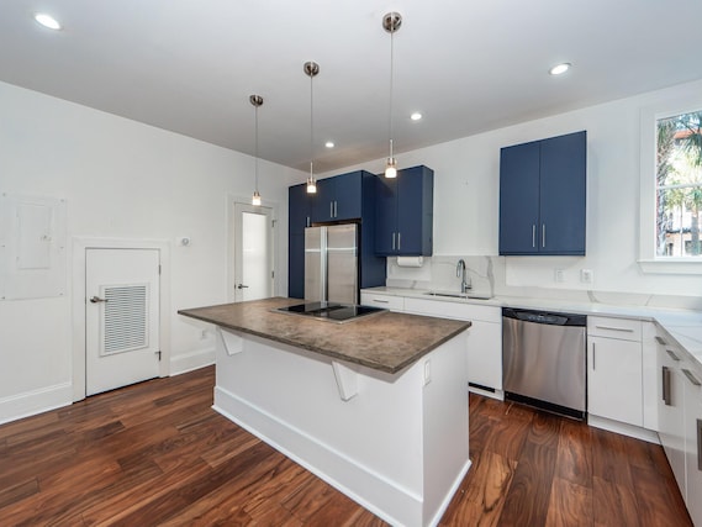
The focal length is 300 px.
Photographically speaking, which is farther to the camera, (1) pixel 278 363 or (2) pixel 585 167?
(2) pixel 585 167

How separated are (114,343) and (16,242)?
1200mm

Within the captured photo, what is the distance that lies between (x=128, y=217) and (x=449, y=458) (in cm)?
360

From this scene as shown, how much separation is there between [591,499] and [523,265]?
80.5 inches

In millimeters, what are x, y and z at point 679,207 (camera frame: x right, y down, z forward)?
(2742, -464, 2534)

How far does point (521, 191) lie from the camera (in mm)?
2958

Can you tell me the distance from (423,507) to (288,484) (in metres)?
0.83

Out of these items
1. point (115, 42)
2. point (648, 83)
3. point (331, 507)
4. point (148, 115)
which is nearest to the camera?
point (331, 507)

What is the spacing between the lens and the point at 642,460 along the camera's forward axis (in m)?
2.01

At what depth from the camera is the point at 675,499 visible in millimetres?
1688

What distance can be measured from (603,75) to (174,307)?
4597mm

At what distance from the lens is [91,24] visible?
1.85 metres

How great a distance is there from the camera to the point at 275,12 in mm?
1757

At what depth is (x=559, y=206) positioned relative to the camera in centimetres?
276

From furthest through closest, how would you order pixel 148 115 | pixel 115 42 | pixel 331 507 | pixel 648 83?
pixel 148 115
pixel 648 83
pixel 115 42
pixel 331 507

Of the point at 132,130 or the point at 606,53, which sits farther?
the point at 132,130

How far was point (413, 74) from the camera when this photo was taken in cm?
234

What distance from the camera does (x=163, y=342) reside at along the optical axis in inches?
134

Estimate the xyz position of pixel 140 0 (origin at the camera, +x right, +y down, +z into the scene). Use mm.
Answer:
(-1170, -1458, 1677)

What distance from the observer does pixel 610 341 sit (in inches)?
90.8

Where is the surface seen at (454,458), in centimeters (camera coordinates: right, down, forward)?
(61, 115, 179)

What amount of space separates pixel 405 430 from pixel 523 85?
2740 millimetres

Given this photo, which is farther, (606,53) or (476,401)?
(476,401)
